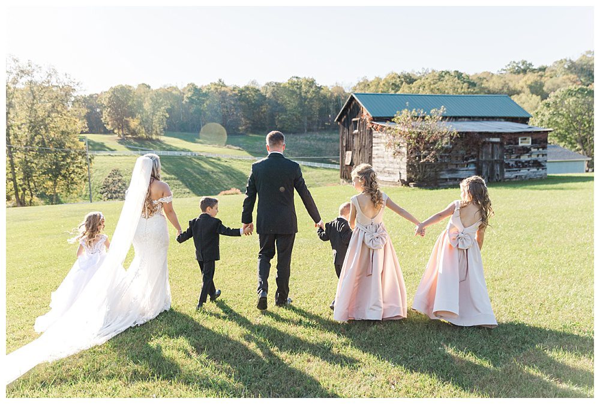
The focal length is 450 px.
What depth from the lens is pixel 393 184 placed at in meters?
25.4

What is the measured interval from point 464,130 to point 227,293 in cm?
2163

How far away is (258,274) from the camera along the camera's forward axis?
5.84 m

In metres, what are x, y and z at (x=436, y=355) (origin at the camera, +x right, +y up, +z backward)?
(1.35, -1.52, -4.45)

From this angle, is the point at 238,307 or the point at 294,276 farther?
the point at 294,276

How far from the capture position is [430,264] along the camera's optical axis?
555cm

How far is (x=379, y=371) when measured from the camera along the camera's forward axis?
13.7 feet

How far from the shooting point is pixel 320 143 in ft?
222

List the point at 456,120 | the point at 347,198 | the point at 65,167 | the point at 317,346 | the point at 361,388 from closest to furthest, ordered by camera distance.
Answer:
the point at 361,388 → the point at 317,346 → the point at 347,198 → the point at 456,120 → the point at 65,167

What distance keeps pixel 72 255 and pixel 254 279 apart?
5.12 metres

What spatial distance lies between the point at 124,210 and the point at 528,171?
87.0 ft

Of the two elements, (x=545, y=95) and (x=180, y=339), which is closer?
(x=180, y=339)

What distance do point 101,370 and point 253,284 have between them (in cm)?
314

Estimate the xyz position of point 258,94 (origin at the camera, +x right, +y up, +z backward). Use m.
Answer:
(-6.60, 17.01, -71.12)

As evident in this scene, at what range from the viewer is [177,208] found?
61.9 feet

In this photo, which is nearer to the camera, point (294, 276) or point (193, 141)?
point (294, 276)

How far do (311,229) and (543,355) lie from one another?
814 cm

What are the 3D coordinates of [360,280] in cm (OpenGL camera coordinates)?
(73, -94, -539)

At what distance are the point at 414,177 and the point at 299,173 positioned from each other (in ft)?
62.9

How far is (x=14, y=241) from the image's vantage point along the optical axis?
1257 centimetres

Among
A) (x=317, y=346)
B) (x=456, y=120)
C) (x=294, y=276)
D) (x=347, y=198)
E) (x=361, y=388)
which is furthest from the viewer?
(x=456, y=120)

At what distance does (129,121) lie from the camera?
62.8 metres

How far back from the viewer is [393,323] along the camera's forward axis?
17.2 ft
